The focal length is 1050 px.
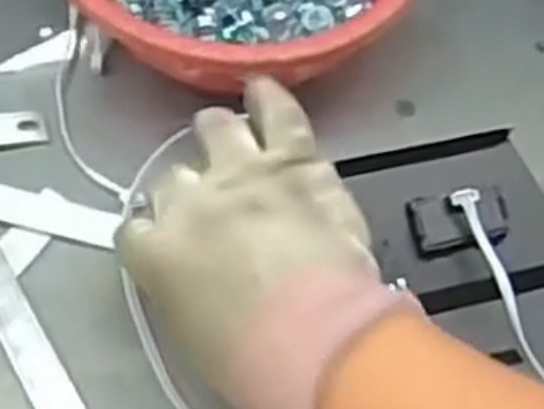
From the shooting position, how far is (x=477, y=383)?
0.326m

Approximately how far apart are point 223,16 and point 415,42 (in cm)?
10.5

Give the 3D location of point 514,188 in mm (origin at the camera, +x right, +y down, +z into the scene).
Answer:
(109, -7, 467)

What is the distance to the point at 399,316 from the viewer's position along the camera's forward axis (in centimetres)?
33.8

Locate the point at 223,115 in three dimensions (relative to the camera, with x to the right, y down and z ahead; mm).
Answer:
(-18, -34, 411)

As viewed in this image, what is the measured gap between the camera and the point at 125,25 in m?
0.456

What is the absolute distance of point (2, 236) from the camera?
1.584 ft

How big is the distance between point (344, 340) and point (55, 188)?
0.213 m

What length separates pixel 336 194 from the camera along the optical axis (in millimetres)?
377

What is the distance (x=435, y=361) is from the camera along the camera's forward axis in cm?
32.8

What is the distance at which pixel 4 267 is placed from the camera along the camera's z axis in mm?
475

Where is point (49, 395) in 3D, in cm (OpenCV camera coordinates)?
(-9.3, 8.0, 44.5)

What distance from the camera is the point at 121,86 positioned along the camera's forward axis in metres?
0.528

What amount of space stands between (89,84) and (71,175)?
5.3 cm

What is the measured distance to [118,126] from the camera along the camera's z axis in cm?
51.6
